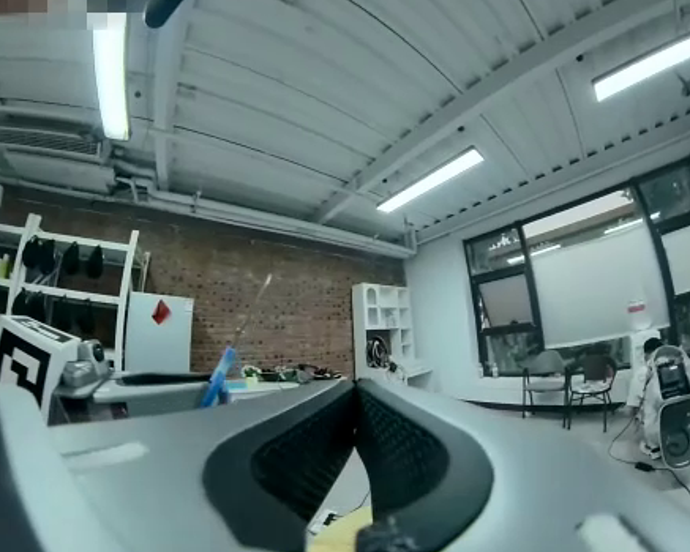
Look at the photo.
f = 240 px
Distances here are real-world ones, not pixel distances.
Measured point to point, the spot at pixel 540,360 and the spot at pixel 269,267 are 3.480 metres apart.
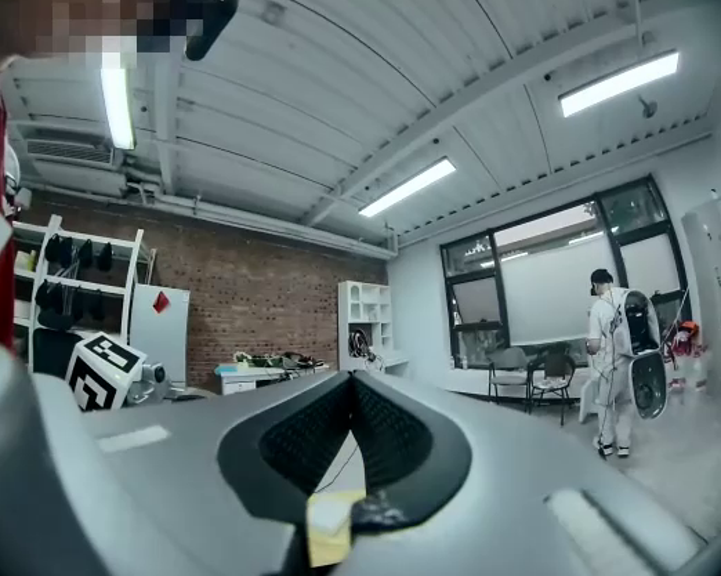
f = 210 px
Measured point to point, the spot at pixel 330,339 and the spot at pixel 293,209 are 2.037 metres apart.
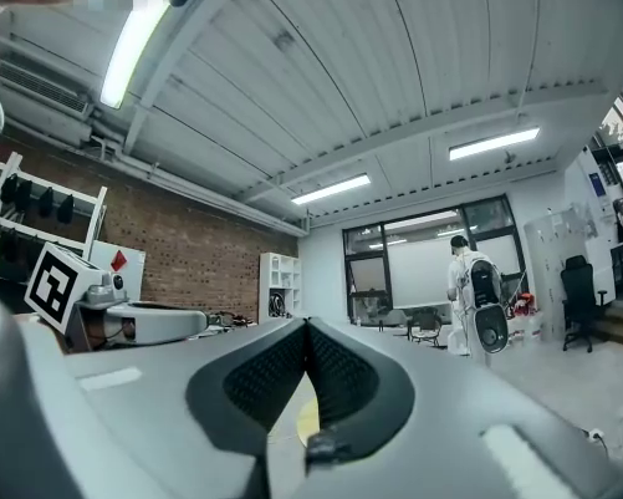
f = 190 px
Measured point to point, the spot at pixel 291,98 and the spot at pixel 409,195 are 2.808 metres apart.
